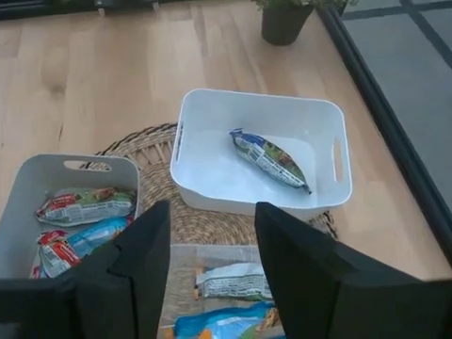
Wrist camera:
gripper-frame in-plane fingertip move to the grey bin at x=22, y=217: 20.1 centimetres to the left / 11.8 centimetres down.
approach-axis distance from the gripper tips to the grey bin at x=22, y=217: 21.1 centimetres.
